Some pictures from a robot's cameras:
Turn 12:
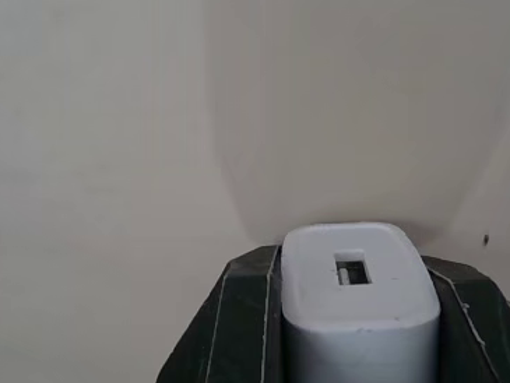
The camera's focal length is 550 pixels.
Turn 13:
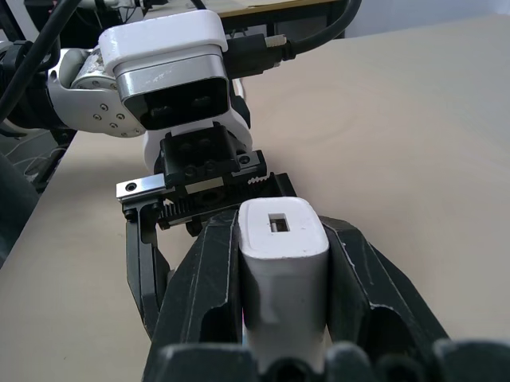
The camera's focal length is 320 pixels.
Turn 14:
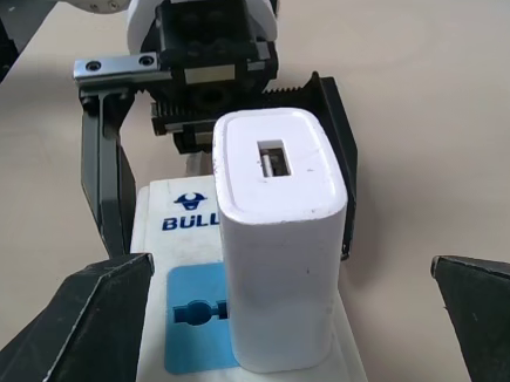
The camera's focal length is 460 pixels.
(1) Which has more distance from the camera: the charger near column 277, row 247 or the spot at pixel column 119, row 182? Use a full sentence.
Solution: Of the two, the spot at pixel column 119, row 182 and the charger near column 277, row 247, the farther is the spot at pixel column 119, row 182.
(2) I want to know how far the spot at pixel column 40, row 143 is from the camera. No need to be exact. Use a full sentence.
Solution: Along the camera's viewing axis, the spot at pixel column 40, row 143 is 27 cm out.
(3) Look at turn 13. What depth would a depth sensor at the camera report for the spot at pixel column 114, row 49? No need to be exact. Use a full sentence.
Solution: The camera's distance to the spot at pixel column 114, row 49 comes out to 11 cm.
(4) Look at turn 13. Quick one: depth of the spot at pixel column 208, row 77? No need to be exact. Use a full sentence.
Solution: As far as I can tell, the spot at pixel column 208, row 77 is 11 cm from the camera.
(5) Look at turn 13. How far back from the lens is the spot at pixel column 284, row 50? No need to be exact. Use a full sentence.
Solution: From where the picture was taken, the spot at pixel column 284, row 50 is about 14 cm away.
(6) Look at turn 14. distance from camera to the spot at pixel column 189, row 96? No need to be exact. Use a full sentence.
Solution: Measured from the camera, the spot at pixel column 189, row 96 is 19 cm away.
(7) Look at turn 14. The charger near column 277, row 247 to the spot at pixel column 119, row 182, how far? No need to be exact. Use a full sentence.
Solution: The distance from the charger near column 277, row 247 to the spot at pixel column 119, row 182 is 9 cm.
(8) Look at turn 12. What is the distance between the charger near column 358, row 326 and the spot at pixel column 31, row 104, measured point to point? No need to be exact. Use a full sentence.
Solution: In the real scene, the charger near column 358, row 326 and the spot at pixel column 31, row 104 are separated by 7 cm, point to point.
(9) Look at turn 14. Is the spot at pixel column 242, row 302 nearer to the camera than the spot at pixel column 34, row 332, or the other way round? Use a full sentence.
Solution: Between the spot at pixel column 34, row 332 and the spot at pixel column 242, row 302, the one closer to the camera is the spot at pixel column 34, row 332.
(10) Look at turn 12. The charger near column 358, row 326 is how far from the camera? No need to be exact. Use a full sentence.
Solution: The camera sees the charger near column 358, row 326 at a depth of 7 cm.
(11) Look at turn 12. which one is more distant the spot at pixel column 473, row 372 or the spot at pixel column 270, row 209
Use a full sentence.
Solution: From the camera's viewpoint, the farther of the spot at pixel column 473, row 372 and the spot at pixel column 270, row 209 is the spot at pixel column 270, row 209.
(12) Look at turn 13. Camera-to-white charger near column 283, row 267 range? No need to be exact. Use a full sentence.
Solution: The white charger near column 283, row 267 lies at roughly 7 cm from the camera.
